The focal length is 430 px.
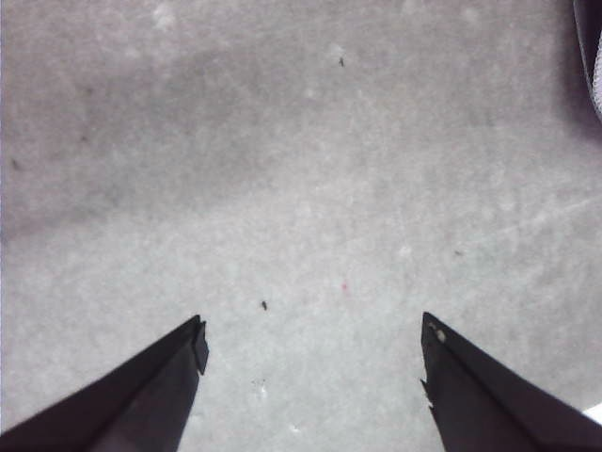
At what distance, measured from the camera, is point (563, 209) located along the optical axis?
262 millimetres

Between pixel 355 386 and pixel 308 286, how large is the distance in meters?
0.068

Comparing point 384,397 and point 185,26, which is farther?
point 384,397

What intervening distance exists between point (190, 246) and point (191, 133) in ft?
0.174

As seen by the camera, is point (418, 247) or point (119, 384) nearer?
point (119, 384)

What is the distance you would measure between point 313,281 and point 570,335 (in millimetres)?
185

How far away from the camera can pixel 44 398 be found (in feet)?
0.656

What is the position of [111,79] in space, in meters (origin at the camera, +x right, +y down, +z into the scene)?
(-0.086, -0.062, 0.183)

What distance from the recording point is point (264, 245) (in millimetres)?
215

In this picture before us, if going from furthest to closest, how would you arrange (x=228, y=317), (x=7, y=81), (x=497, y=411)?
(x=228, y=317) > (x=7, y=81) > (x=497, y=411)

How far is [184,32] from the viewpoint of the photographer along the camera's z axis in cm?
18.8

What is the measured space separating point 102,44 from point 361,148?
0.125 metres

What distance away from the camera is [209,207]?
204mm

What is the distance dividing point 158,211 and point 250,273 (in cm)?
5.3

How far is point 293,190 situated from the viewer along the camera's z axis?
0.702ft

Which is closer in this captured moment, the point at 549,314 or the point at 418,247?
the point at 418,247

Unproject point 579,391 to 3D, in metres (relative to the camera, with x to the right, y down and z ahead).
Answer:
(0.185, 0.115, 0.298)

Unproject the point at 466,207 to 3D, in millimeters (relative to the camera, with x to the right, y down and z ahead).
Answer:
(87, -10, 243)

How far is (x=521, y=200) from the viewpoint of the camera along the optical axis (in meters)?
0.252

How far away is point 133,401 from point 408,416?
8.46 inches

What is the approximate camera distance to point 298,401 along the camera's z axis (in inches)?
9.30

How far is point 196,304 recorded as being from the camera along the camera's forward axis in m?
0.211

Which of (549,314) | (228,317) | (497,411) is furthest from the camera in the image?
(549,314)
